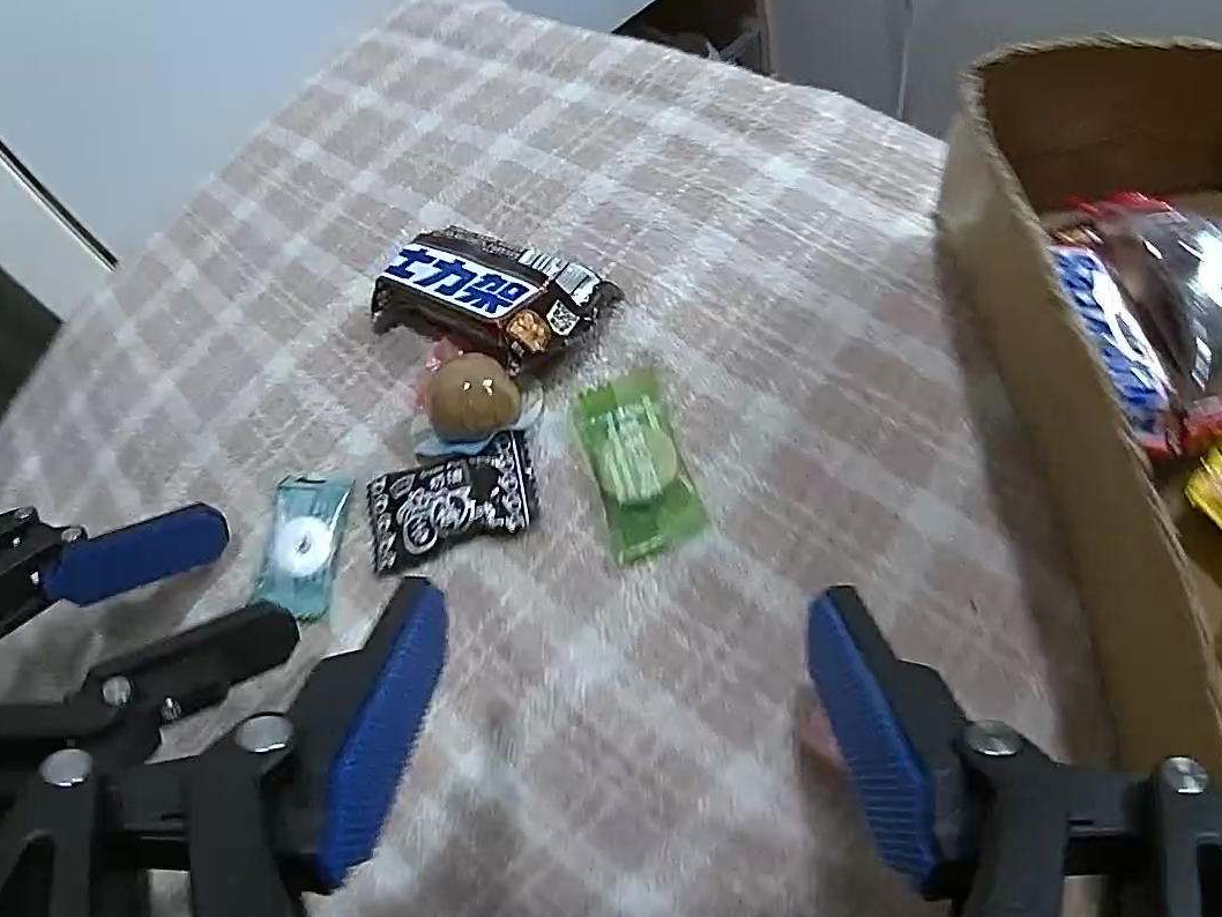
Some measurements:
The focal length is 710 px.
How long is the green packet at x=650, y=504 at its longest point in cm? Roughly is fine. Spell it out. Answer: Five centimetres
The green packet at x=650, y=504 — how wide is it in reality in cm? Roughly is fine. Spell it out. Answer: Two centimetres
